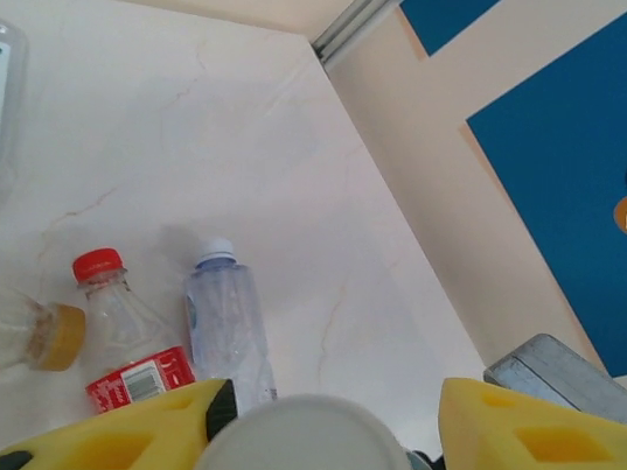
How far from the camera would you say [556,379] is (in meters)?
0.120

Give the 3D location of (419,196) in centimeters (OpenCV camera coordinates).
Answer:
(17.2, -6.2, 73.5)

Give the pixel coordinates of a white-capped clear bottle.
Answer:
(225, 324)

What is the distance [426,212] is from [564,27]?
1.034 feet

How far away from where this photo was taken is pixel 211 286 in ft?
1.168

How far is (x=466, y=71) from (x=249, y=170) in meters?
0.366

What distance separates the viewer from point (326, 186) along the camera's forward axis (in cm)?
58.4

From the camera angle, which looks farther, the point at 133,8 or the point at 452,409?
the point at 133,8

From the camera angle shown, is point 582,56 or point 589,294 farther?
point 589,294

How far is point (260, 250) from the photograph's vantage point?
0.464 meters

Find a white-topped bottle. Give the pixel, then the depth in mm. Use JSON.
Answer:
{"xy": [306, 458], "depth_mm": 71}

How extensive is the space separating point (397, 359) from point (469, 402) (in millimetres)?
472

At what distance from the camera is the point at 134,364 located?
0.911ft

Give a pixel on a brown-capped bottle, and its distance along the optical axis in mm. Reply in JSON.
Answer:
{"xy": [7, 342], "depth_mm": 277}

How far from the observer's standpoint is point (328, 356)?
0.461 meters

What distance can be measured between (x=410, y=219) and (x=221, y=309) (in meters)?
0.472

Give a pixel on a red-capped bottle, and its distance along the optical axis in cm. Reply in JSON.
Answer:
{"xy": [119, 324], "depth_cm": 30.0}

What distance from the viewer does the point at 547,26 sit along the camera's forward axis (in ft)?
1.897

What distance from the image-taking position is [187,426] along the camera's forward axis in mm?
72

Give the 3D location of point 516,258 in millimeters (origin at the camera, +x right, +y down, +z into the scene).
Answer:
(297, 34, 660)

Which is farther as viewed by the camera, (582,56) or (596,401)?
(582,56)
